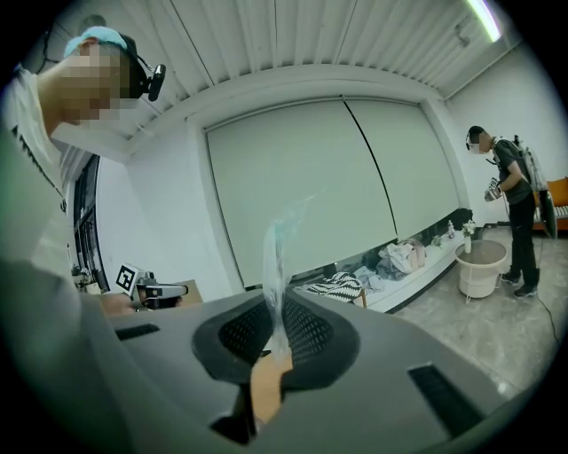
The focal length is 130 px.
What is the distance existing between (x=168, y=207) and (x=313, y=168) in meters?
1.511

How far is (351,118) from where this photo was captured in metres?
1.259

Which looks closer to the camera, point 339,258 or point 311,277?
point 339,258

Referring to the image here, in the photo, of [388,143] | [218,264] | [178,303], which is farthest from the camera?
[388,143]

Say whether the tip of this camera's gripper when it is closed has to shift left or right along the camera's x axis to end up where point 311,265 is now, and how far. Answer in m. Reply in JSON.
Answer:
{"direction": "right", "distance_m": 0.291}

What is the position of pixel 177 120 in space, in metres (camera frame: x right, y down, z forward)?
(-1.223, -1.211, 1.067)

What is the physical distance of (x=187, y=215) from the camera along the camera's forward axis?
108.7 centimetres

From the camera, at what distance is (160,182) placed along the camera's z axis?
3.616ft

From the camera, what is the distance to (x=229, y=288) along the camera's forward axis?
1065mm

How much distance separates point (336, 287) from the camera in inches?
32.17

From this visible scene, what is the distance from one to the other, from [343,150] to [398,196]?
830 millimetres

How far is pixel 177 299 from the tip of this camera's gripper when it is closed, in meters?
0.352

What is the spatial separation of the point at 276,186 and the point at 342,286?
3.333ft

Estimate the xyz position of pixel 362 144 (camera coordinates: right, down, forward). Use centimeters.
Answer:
(90.2, -90.1, 125.4)

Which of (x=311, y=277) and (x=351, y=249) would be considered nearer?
(x=351, y=249)

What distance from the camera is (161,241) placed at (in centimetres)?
109.5

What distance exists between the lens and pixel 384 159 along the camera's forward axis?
4.094 feet

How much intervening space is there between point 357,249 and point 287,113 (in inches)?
65.72

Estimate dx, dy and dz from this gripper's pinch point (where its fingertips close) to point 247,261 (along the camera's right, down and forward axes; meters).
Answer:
(-0.345, 0.310, 1.172)

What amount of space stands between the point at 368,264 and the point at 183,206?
2.186 metres

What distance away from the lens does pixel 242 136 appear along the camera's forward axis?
128.2 cm

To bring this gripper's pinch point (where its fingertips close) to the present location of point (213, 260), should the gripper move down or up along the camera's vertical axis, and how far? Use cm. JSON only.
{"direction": "down", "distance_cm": 25.9}

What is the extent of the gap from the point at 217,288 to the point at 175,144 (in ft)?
5.193

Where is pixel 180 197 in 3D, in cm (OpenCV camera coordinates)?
(-97.8, -26.2, 109.2)

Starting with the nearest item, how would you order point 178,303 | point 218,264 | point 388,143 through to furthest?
1. point 178,303
2. point 218,264
3. point 388,143

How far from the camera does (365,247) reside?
1.248m
